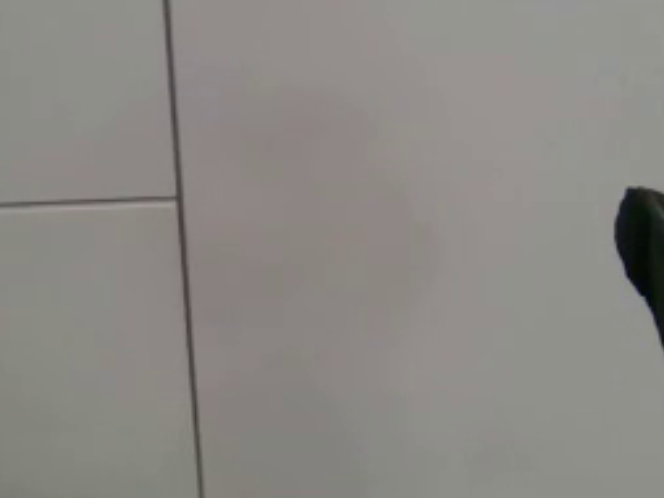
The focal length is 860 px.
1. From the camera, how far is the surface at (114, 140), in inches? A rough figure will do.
14 inches
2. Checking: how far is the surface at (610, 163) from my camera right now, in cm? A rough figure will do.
40 centimeters
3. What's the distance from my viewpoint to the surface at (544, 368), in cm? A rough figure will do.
48 centimeters
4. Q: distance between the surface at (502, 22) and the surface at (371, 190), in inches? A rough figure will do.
4 inches
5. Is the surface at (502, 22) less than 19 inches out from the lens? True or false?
True
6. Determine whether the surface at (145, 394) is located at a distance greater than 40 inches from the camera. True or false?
False
